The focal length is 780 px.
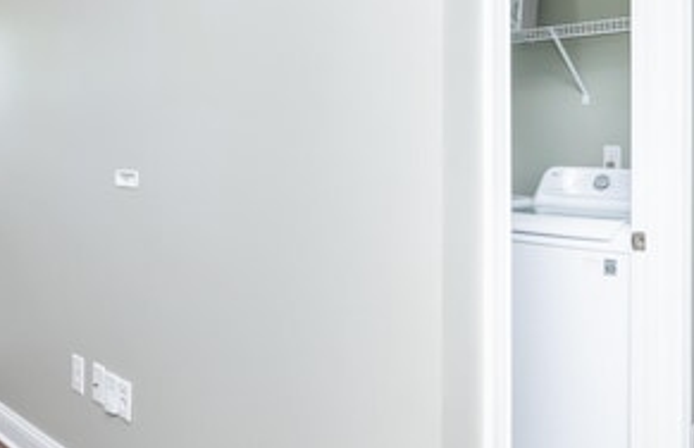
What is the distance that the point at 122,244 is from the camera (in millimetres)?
2370

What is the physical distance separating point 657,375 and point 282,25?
1384 mm

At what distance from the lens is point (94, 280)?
99.3 inches

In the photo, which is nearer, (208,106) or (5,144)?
(208,106)

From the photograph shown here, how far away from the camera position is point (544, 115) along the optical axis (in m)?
3.18

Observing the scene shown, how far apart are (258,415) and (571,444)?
3.48 ft

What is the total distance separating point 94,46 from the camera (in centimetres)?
246

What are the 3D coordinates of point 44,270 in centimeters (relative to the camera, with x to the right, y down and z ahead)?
(-108, 16, 281)

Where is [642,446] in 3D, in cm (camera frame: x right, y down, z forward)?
(82, 61, 222)

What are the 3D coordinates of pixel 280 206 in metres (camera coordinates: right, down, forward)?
(-0.15, -0.04, 1.79)

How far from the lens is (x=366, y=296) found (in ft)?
5.31

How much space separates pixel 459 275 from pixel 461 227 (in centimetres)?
9

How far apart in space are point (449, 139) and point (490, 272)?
293 mm

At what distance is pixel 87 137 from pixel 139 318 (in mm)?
636

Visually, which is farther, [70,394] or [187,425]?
[70,394]

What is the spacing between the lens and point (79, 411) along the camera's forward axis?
264cm

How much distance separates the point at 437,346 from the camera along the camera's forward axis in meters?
1.49

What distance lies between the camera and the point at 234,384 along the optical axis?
197 cm

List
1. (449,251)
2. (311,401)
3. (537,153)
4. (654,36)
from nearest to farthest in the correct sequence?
(449,251) → (311,401) → (654,36) → (537,153)

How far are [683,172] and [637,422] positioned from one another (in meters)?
0.71

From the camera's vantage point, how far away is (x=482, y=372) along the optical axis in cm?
159

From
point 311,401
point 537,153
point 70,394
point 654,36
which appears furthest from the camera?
point 537,153

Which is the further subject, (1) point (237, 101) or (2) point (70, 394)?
(2) point (70, 394)
